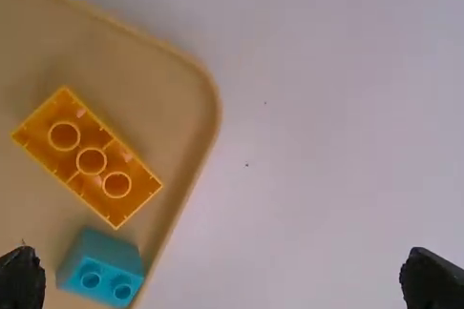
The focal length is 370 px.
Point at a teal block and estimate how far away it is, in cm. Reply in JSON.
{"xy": [102, 266], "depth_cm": 17.5}
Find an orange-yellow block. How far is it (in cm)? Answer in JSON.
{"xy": [90, 157], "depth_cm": 17.1}
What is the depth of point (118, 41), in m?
0.180
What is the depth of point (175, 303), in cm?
22.5
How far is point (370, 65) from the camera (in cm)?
22.6
